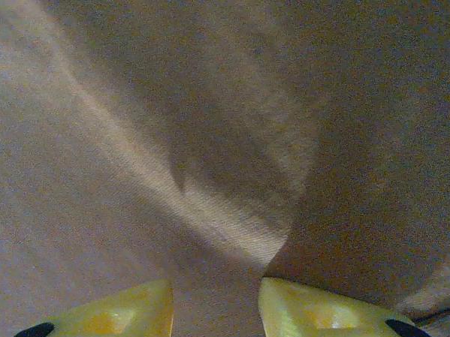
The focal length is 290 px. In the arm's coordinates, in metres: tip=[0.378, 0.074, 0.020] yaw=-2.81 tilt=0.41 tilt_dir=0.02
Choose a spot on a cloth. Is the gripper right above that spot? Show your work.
Cloth: pixel (163, 139)
Where the gripper would land: (225, 282)
Offset right in the picture ≈ -0.019 m
Offset up in the picture ≈ 0.047 m
Picture right, in the arm's axes = (cos(yaw), sin(yaw)) = (cos(-2.81), sin(-2.81)) = (-0.946, -0.326)
Picture up, in the arm's axes = (-sin(yaw), cos(yaw)) = (0.326, -0.946)
Move = offset right * picture right + offset up * picture up = -0.019 * (-0.946, -0.326) + 0.047 * (0.326, -0.946) = (0.033, -0.038) m
New position = tip + move = (0.378, 0.074) + (0.033, -0.038) = (0.411, 0.036) m
Distance to move = sqrt(0.033^2 + (-0.038)^2) = 0.050 m
Lined up (within 0.02 m)? 0.050 >= 0.02, so no
